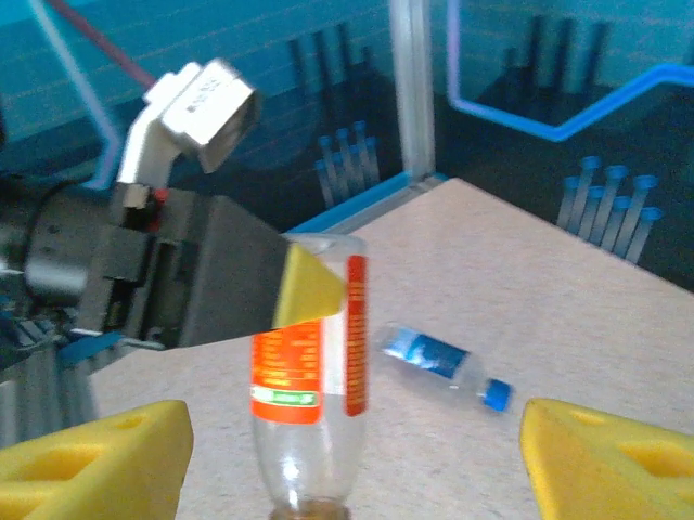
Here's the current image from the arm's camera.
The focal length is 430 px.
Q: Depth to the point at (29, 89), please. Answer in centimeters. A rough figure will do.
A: 49
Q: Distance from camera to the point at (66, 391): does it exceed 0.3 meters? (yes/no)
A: yes
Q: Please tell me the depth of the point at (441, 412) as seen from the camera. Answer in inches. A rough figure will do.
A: 19
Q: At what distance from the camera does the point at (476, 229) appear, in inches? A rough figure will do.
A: 28
